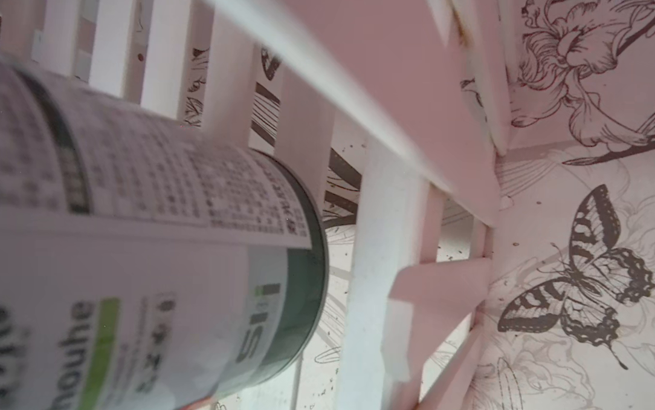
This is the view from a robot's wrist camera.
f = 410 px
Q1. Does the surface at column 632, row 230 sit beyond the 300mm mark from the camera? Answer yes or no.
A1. no

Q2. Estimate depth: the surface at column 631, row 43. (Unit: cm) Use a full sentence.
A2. The z-distance from the camera to the surface at column 631, row 43 is 20.2cm.

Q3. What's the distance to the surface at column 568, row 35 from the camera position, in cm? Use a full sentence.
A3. The surface at column 568, row 35 appears at a camera distance of 21.8cm.

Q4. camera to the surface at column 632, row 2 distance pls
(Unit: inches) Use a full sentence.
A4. The distance between the lens and the surface at column 632, row 2 is 8.0in.

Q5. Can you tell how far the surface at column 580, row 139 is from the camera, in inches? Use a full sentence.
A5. The surface at column 580, row 139 appears at a camera distance of 8.2in.

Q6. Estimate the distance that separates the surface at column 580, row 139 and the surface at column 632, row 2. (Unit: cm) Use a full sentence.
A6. The distance from the surface at column 580, row 139 to the surface at column 632, row 2 is 7.2cm.

